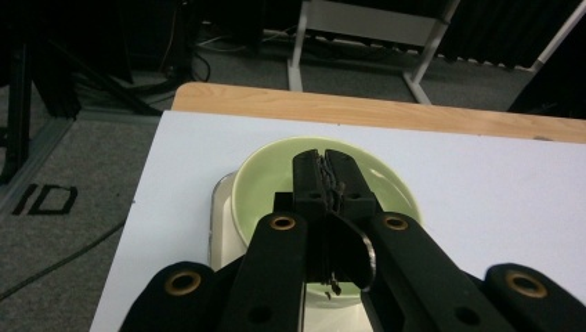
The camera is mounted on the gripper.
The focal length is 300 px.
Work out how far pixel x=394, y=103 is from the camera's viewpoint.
18.0 in
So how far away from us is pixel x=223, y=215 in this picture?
9.5 in
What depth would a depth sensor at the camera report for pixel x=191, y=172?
10.6 in
